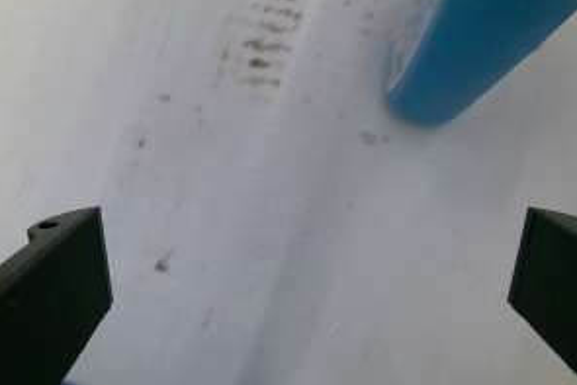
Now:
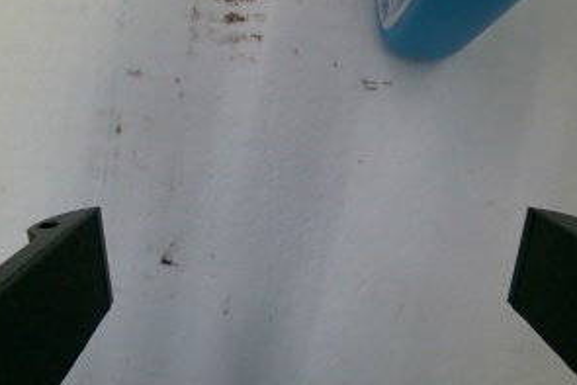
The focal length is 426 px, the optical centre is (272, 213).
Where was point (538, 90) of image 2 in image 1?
[525, 166]
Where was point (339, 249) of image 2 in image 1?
[318, 282]
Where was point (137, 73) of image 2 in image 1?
[166, 98]
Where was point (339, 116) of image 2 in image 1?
[337, 162]
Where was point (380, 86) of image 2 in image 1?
[378, 142]
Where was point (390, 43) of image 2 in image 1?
[391, 104]
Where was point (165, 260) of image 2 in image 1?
[160, 266]
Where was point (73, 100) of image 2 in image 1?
[107, 113]
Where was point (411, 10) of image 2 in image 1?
[406, 79]
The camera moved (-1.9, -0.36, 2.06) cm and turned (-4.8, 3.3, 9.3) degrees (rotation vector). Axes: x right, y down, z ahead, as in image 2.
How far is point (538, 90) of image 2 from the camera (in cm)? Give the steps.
In image 1: (525, 166)
Lens distortion: small
Corrected for the turn = (525, 166) rotated by (4.8, -3.3, -9.3) degrees = (483, 94)
Disparity in x = 483 - 538 = -55 px
Pixels from centre = 483 - 272 = 211 px
Depth = (focal length * move right - pixels from centre * move ahead) / disparity = (426 * (-1.9) - 211 * 2.06) / (-55) = (-809.4 - 434.66) / (-55) = -1244.06 / (-55) = 22.6 cm
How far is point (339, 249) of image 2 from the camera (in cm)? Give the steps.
In image 1: (318, 282)
Lens distortion: small
Corrected for the turn = (318, 282) rotated by (4.8, -3.3, -9.3) degrees = (301, 239)
Disparity in x = 301 - 339 = -38 px
Pixels from centre = 301 - 272 = 29 px
Depth = (focal length * move right - pixels from centre * move ahead) / disparity = (426 * (-1.9) - 29 * 2.06) / (-38) = (-809.4 - 59.74) / (-38) = -869.14 / (-38) = 22.9 cm
